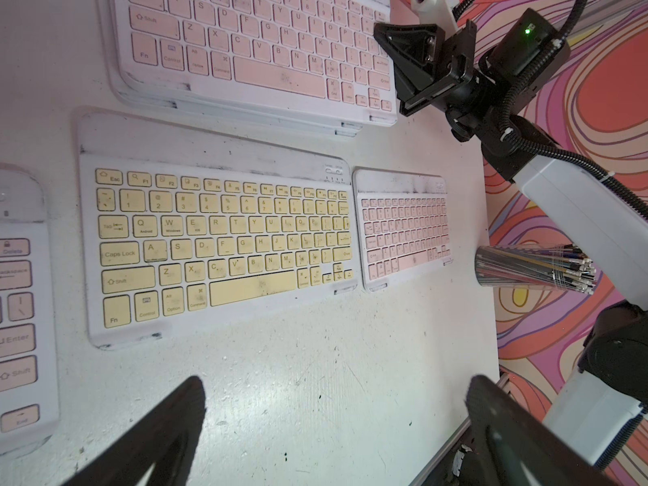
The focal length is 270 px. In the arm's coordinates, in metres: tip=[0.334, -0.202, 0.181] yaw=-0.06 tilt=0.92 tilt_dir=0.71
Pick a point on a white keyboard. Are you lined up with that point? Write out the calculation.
White keyboard: pixel (400, 201)
Where the gripper would land if lowered straight down: (193, 327)
Gap right in the image ≈ 0.274 m
Gap up in the image ≈ 0.140 m
Image right, in the arm's axes = (cos(yaw), sin(yaw)) = (cos(-0.06), sin(-0.06)) = (0.998, -0.060)
Image up, in the arm's axes = (-sin(yaw), cos(yaw)) = (0.060, 0.998)
Move = gap right · image right + gap up · image up = 0.274 · (0.998, -0.060) + 0.140 · (0.060, 0.998) = (0.282, 0.123) m
Goal = tip + move = (0.334, -0.202) + (0.282, 0.123) = (0.616, -0.079) m
Length of the move = √(0.282² + 0.123²) = 0.308 m
Lined up (within 0.02 m)? 0.308 ≥ 0.02, so no
